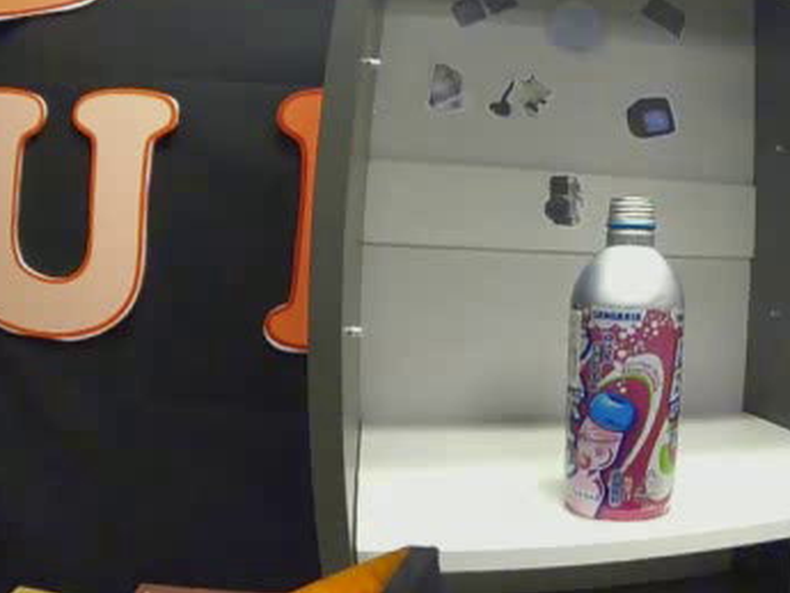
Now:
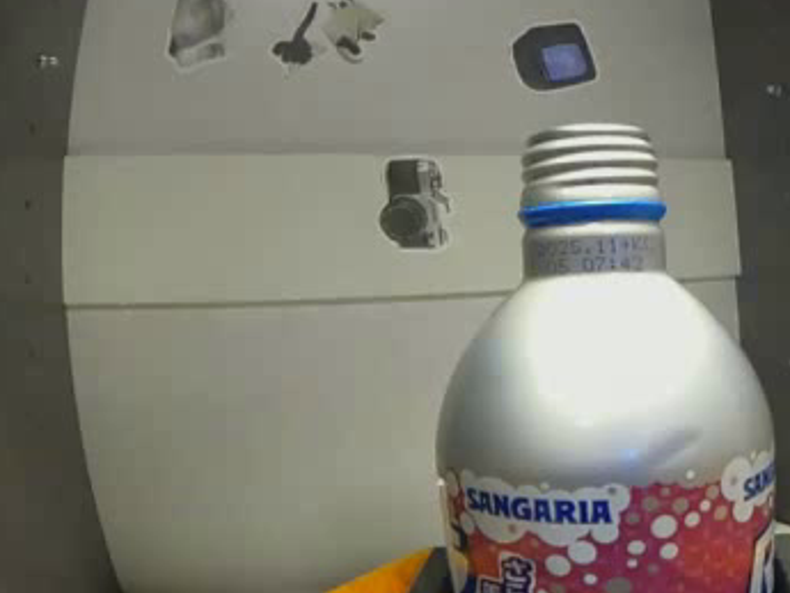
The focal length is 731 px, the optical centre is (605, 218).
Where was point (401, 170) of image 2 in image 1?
[558, 181]
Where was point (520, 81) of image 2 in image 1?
[629, 132]
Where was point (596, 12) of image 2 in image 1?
[679, 89]
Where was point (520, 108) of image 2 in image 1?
[628, 149]
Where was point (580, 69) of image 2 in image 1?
[665, 126]
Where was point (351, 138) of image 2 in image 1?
[530, 160]
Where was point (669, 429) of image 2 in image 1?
[646, 293]
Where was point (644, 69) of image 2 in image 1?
[706, 127]
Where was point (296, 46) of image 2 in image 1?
[502, 106]
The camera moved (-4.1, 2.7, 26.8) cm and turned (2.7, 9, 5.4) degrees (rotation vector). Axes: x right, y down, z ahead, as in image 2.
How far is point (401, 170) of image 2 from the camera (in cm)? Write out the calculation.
Match in image 1: (558, 181)
Lens distortion: too large to triangulate
Depth ≈ 32.8 cm
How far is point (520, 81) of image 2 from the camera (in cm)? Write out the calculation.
Match in image 1: (629, 132)
Lens distortion: too large to triangulate
Depth ≈ 37.1 cm
